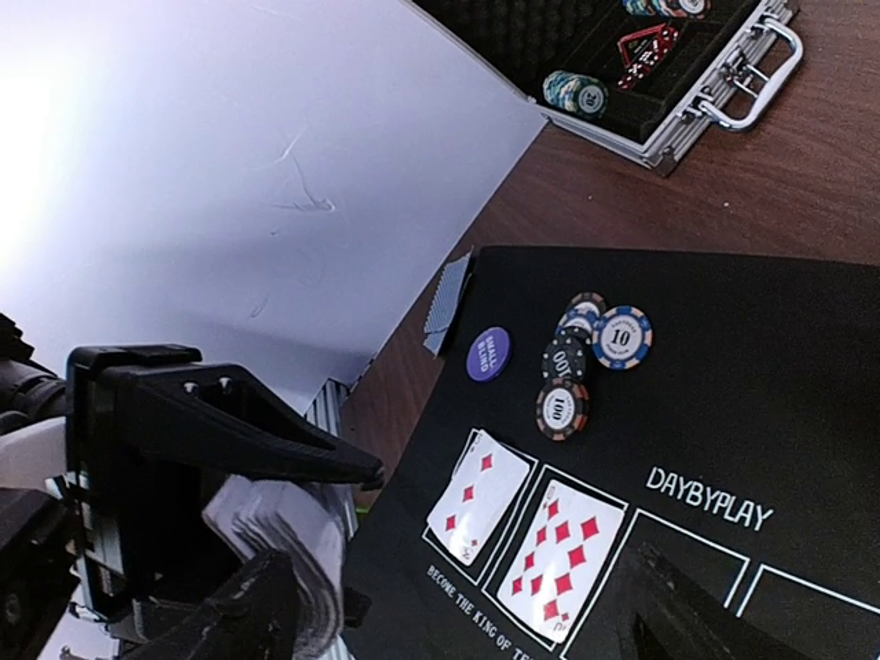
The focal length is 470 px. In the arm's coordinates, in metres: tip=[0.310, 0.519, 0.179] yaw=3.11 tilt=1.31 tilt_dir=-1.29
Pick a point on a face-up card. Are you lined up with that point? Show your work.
Face-up card: pixel (547, 583)
Where the gripper would land if it went straight down: (711, 595)
Offset right in the image ≈ -0.092 m
Offset up in the image ≈ 0.031 m
Image right, in the arm's axes = (cos(yaw), sin(yaw)) = (cos(3.11), sin(3.11)) = (-1.000, 0.032)
Image up, in the arm's axes = (-sin(yaw), cos(yaw)) = (-0.032, -1.000)
Move = offset right × image right + offset up × image up = -0.092 × (-1.000, 0.032) + 0.031 × (-0.032, -1.000) = (0.091, -0.034) m
Target = tip + move = (0.310, 0.519) + (0.091, -0.034) = (0.401, 0.485) m
Distance to move = √(0.091² + (-0.034)²) = 0.097 m
Lined up (within 0.02 m)? 0.097 ≥ 0.02, so no
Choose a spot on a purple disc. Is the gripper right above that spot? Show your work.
Purple disc: pixel (490, 349)
Where the gripper would land if it went straight down: (711, 595)
Offset right in the image ≈ -0.114 m
Offset up in the image ≈ 0.220 m
Image right, in the arm's axes = (cos(yaw), sin(yaw)) = (cos(3.11), sin(3.11)) = (-1.000, 0.032)
Image up, in the arm's axes = (-sin(yaw), cos(yaw)) = (-0.032, -1.000)
Move = offset right × image right + offset up × image up = -0.114 × (-1.000, 0.032) + 0.220 × (-0.032, -1.000) = (0.107, -0.224) m
Target = tip + move = (0.310, 0.519) + (0.107, -0.224) = (0.417, 0.295) m
Distance to move = √(0.107² + (-0.224)²) = 0.248 m
Lined up (within 0.02 m)? 0.248 ≥ 0.02, so no
